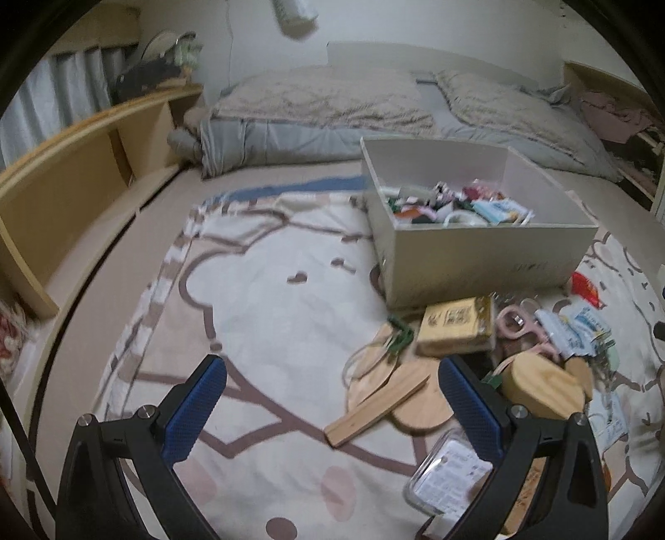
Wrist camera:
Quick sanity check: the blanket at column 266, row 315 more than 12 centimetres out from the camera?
yes
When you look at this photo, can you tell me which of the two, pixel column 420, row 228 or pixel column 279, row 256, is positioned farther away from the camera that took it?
Pixel column 279, row 256 is further away.
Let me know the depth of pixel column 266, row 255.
35.9 centimetres, roughly.
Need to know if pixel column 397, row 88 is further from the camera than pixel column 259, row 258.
yes
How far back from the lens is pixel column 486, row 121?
The depth is 63.1 centimetres.
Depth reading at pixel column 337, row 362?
I'd estimate 24.0 centimetres.
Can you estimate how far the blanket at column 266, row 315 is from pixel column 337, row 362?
About 9.8 centimetres, straight-line.
